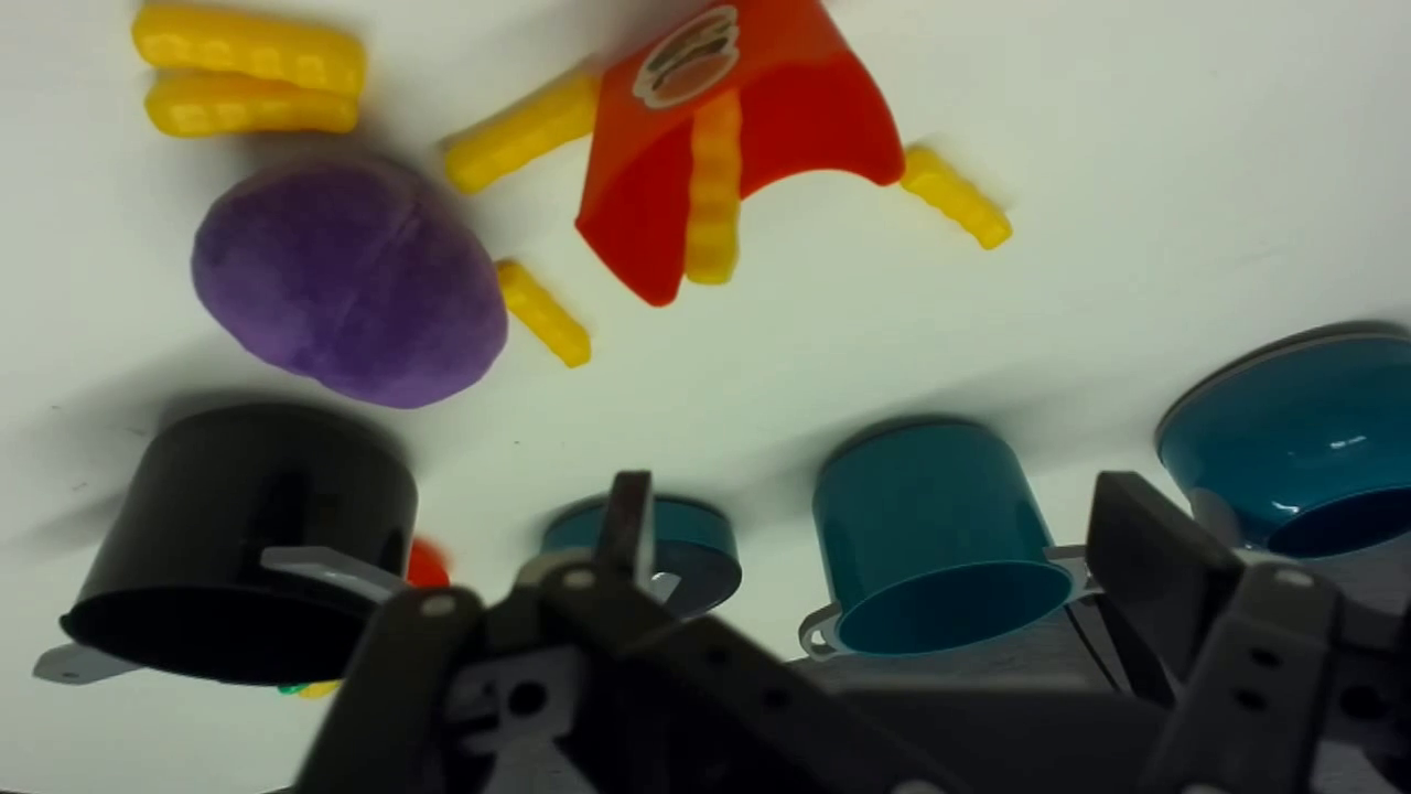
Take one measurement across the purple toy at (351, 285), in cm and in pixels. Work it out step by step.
Real span ≈ 6.9 cm
Edge pixels: (312, 378), (402, 166)
Apparent span = √((402 − 312)² + (378 − 166)²) = 230 px
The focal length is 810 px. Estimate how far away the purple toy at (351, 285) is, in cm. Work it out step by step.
Depth = focal length × real span ÷ apparent span = 810 × 6.9 ÷ 230 = 24.3 cm
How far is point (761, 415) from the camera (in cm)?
38.8
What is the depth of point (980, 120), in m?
0.267
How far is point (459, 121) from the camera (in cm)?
24.6
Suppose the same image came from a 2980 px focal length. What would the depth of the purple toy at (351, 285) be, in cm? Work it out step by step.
Depth = focal length × real span ÷ apparent span = 2980 × 6.9 ÷ 230 = 89.4 cm
